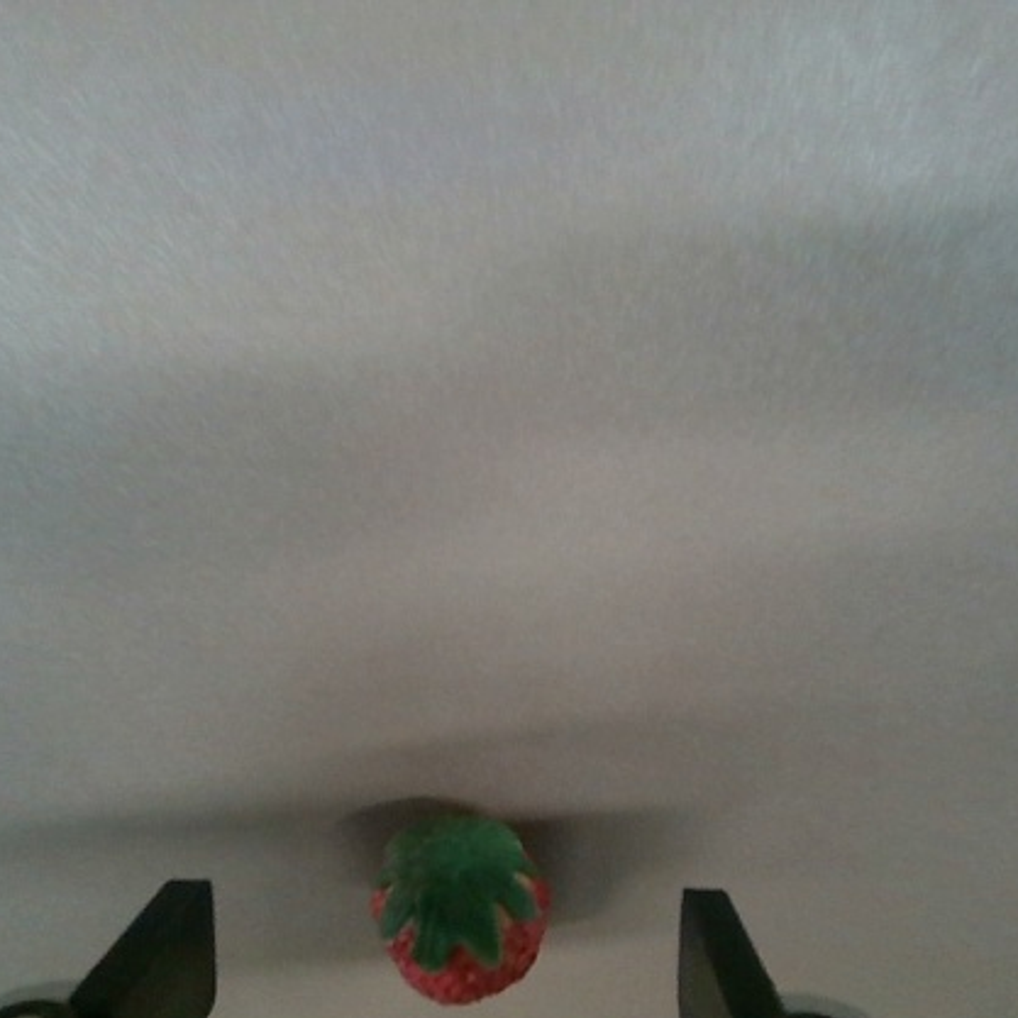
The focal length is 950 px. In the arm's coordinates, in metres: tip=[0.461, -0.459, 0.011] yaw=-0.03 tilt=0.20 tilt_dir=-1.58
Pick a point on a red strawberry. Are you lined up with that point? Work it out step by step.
Red strawberry: pixel (462, 902)
Going straight down, the gripper lands at: (446, 954)
Gap right in the image ≈ 0.004 m
Gap up in the image ≈ 0.014 m
Image right, in the arm's axes = (cos(yaw), sin(yaw)) = (cos(-0.03), sin(-0.03)) = (1.000, -0.030)
Image up, in the arm's axes = (-sin(yaw), cos(yaw)) = (0.030, 1.000)
Move = gap right × image right + gap up × image up = 0.004 × (1.000, -0.030) + 0.014 × (0.030, 1.000) = (0.004, 0.014) m
Target = tip + move = (0.461, -0.459) + (0.004, 0.014) = (0.465, -0.445) m
Distance to move = √(0.004² + 0.014²) = 0.015 m
Lined up (within 0.02 m)? 0.015 < 0.02, so yes
